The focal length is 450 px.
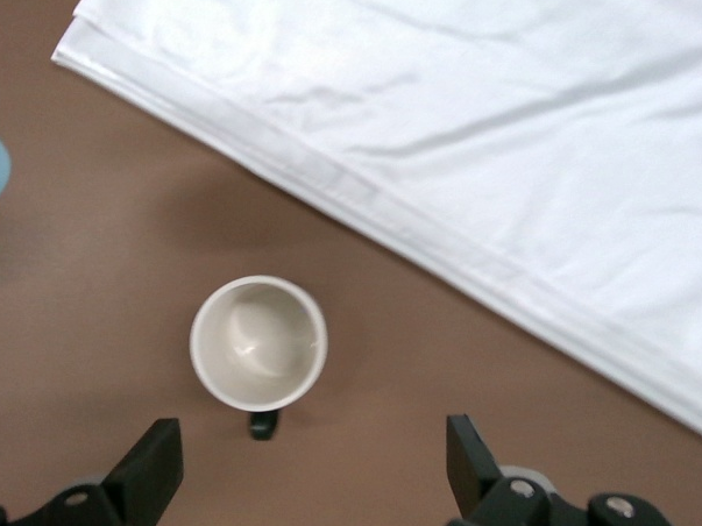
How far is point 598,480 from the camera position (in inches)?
16.95

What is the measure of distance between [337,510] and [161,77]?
1.404 ft

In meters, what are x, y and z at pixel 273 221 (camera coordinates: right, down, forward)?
(-0.072, -0.038, 0.417)

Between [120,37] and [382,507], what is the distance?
49.6cm

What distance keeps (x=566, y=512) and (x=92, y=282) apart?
1.365ft

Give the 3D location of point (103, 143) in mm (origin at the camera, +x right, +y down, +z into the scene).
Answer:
(-227, -109, 407)

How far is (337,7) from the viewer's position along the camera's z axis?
421 mm

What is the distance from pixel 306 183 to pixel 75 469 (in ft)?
1.076

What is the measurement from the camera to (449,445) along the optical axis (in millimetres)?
146

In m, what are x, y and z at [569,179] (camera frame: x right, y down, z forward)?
(0.208, -0.079, 0.428)

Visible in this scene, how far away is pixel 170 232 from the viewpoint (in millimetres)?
411

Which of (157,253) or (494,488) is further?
(157,253)

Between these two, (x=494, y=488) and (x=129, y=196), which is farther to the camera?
(x=129, y=196)

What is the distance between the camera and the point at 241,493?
405 millimetres

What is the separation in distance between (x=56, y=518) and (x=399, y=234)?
34.9cm

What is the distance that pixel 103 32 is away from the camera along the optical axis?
0.411 m

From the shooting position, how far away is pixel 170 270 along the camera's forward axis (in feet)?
1.347

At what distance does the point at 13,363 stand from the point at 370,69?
418 mm

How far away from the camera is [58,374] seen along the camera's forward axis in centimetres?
39.8

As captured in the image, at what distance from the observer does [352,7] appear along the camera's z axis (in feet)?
1.386
